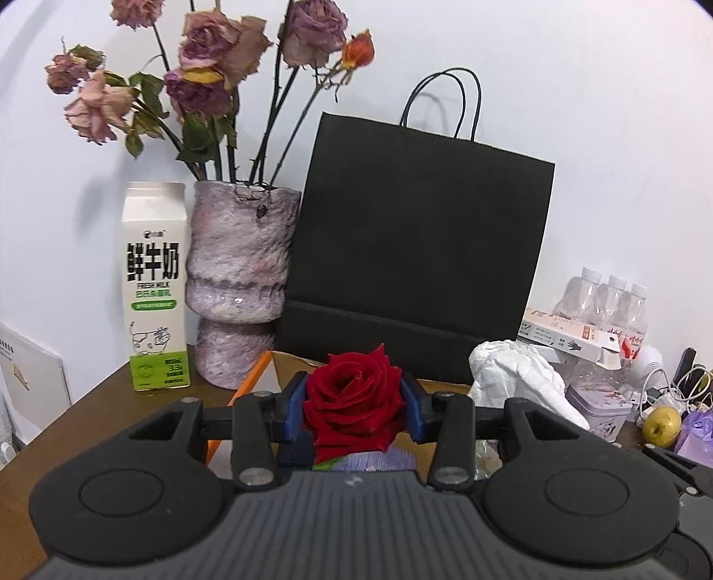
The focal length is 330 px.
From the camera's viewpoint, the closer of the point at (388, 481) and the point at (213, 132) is the point at (388, 481).
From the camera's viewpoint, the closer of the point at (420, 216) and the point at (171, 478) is the point at (171, 478).
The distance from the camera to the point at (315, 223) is 32.6 centimetres.
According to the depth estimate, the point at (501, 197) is 30.0 centimetres from the camera.
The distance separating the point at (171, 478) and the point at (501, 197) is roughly 33.7 centimetres.
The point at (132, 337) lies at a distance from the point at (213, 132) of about 23.1 centimetres.
